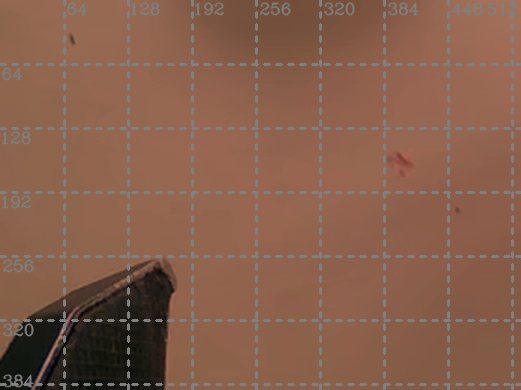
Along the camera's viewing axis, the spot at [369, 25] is 33 cm out.
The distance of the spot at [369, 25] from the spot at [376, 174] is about 8 cm.
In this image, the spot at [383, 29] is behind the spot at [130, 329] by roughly 23 cm.
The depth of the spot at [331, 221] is 27 cm.
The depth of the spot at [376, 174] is 28 cm.
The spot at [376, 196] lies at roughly 28 cm from the camera.
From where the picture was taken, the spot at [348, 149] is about 29 cm away.
